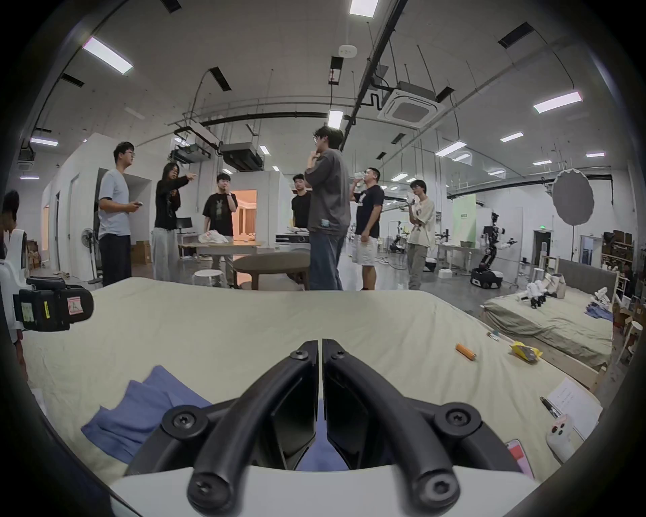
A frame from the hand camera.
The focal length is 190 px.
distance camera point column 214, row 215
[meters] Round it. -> 2.42 m or so.
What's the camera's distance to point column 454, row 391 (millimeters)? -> It's roughly 290 mm from the lens.
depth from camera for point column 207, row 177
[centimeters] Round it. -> About 559 cm from the camera.
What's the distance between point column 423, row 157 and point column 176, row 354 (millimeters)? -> Somewhere around 8225 mm.
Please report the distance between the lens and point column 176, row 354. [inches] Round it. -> Close to 15 in.
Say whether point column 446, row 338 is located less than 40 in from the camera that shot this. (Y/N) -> Y
